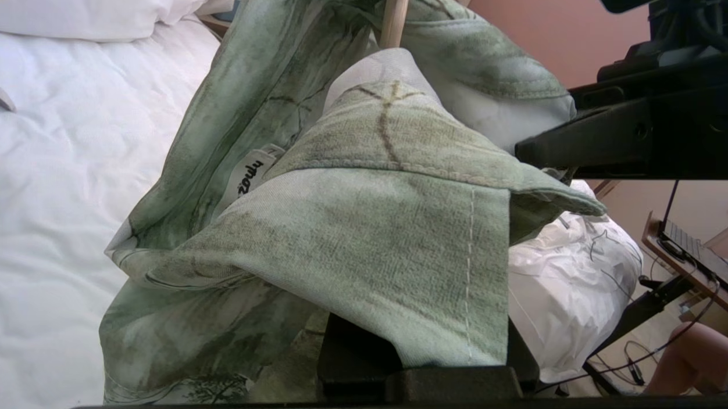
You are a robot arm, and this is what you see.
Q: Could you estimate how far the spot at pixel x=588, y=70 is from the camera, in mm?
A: around 2103 mm
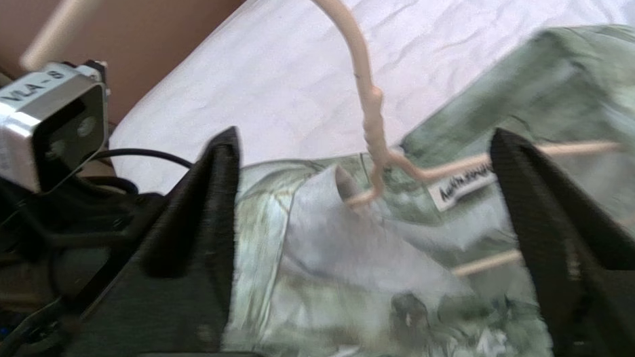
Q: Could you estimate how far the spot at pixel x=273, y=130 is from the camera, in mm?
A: around 663 mm
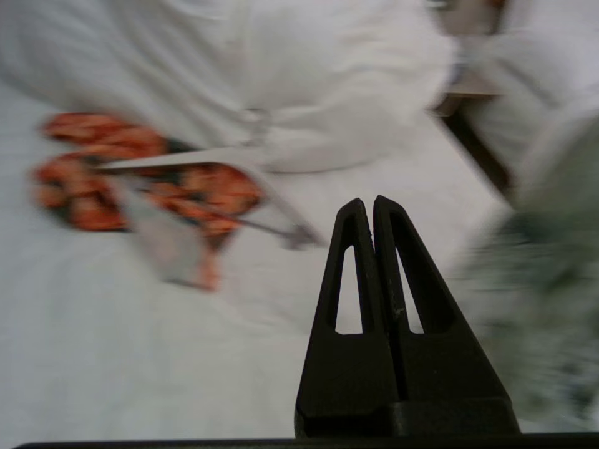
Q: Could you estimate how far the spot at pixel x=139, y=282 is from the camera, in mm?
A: around 667 mm
